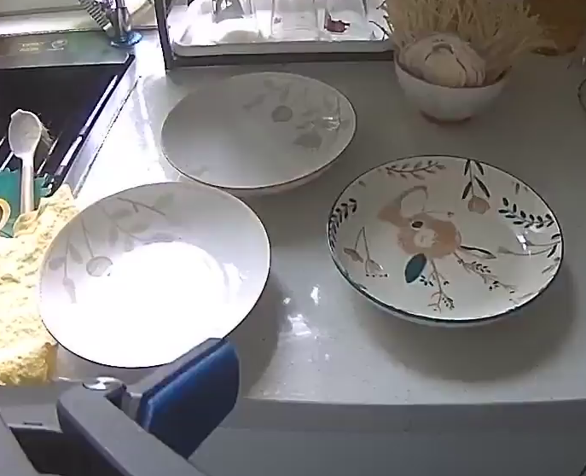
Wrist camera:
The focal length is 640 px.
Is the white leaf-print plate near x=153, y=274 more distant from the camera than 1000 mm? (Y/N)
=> N
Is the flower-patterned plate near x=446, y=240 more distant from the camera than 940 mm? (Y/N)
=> N
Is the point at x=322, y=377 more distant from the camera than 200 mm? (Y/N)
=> Y
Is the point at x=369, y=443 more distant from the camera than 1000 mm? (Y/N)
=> N
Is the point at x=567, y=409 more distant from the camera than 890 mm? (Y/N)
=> N
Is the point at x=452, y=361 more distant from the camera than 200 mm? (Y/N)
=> Y
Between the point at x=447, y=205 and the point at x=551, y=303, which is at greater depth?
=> the point at x=447, y=205
